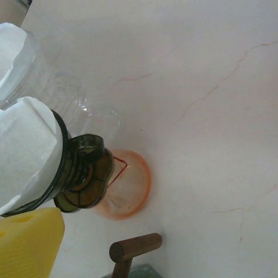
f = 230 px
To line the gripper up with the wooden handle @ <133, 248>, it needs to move 4.4 cm to the left.
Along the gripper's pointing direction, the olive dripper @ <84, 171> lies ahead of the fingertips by 14.2 cm.
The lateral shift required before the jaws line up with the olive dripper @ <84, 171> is 10.2 cm to the left.
